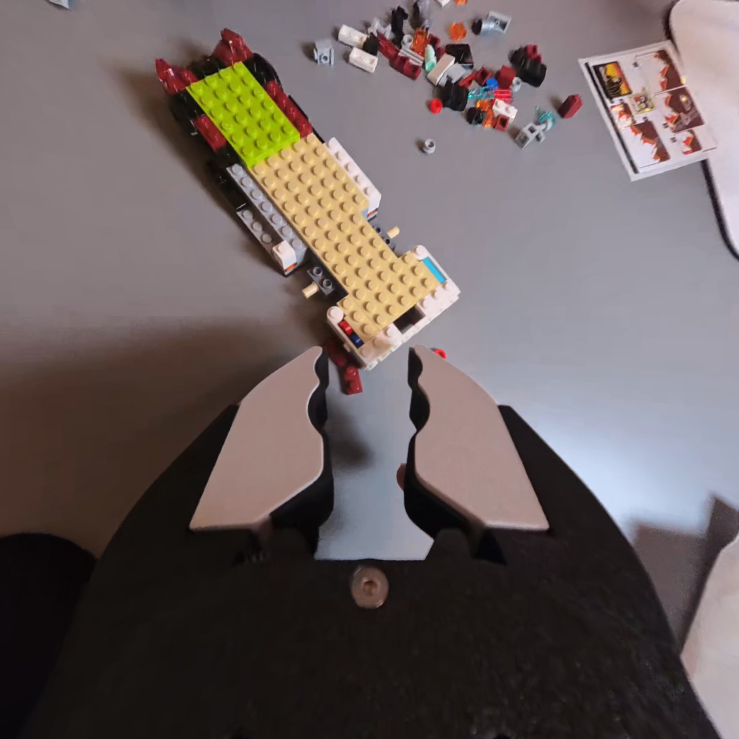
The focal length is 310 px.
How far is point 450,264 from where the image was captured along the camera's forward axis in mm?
187

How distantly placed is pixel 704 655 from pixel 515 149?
12.03 inches

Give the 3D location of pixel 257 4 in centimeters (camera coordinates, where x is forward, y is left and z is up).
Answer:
(19.3, 7.0, 22.7)

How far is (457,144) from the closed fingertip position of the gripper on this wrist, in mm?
158

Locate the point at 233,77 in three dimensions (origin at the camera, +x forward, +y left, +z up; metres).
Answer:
(0.162, 0.071, 0.152)

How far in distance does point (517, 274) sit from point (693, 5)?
28.7cm

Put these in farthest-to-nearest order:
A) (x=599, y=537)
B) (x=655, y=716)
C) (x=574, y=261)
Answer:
(x=574, y=261) > (x=599, y=537) > (x=655, y=716)

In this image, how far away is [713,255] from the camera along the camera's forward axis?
0.709 ft

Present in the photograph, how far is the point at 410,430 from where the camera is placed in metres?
0.169

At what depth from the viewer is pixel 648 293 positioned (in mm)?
204

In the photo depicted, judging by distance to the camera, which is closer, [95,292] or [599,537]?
[599,537]

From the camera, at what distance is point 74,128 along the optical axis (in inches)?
6.52

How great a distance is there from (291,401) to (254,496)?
0.033 metres

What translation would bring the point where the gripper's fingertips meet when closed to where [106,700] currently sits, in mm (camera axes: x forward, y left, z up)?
(-105, 33, -50)

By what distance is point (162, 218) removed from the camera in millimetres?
166

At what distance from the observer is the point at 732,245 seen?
217 millimetres

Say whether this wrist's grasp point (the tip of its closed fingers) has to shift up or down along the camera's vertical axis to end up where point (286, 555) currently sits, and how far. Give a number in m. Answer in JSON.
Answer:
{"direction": "down", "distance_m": 0.042}

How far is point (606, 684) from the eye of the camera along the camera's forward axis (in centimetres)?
4.0

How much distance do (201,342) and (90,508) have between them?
0.293 feet

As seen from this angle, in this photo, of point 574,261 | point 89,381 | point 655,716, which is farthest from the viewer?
point 574,261

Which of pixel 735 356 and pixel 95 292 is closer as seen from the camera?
pixel 95 292

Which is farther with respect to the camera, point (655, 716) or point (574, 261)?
point (574, 261)

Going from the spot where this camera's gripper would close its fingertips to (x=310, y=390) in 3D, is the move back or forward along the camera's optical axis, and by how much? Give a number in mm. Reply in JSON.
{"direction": "back", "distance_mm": 44}

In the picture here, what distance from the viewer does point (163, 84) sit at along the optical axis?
0.523ft

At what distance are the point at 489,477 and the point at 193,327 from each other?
155 mm

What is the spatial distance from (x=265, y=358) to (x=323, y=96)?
0.547ft

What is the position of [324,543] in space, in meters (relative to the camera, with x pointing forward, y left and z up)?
(0.154, 0.022, -0.087)
